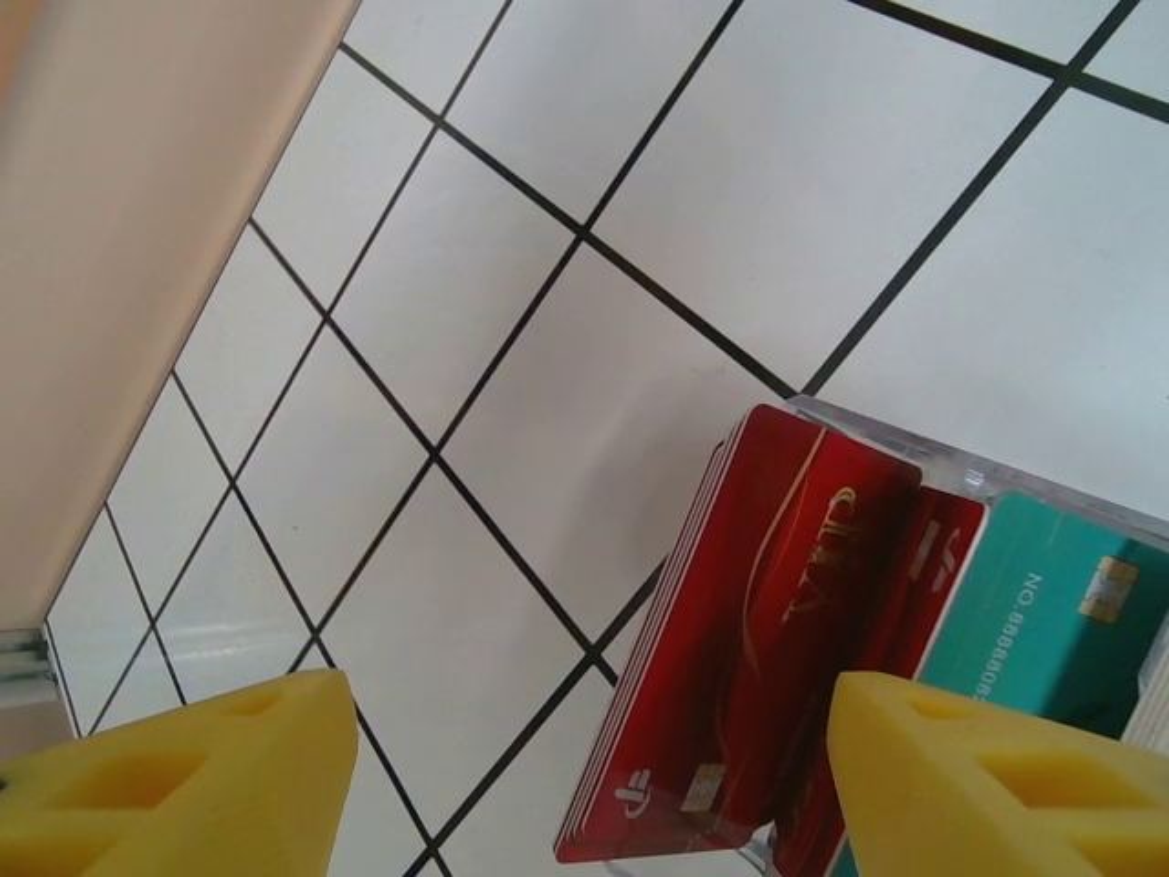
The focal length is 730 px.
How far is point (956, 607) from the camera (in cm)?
11.7
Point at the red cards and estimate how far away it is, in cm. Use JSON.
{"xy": [768, 622], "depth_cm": 13.7}
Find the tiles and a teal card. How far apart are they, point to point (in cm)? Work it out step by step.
Tiles: at (530, 274), depth ≈ 26.1 cm
Teal card: at (1051, 622), depth ≈ 11.8 cm
Difference across the image ≈ 13.2 cm
Depth difference = 26.1 − 11.8 = 14.3 cm
Straight-line distance = √(difference across the image² + depth difference²) = √(13.2² + 14.3²) = 19.5 cm
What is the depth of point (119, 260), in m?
0.388
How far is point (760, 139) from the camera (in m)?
0.215
